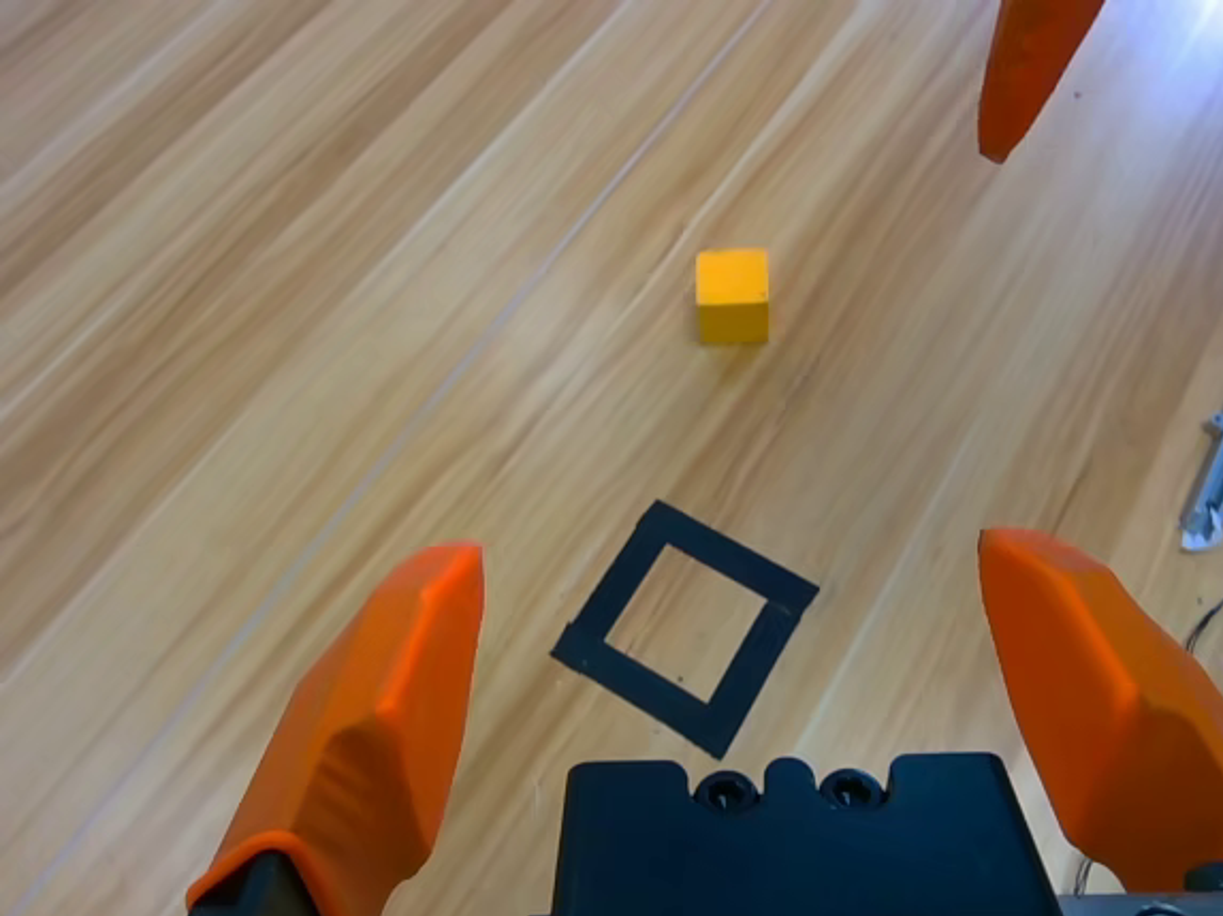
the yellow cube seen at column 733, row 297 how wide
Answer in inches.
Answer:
1.6 in
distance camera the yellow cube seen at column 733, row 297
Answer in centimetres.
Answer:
46.9 cm
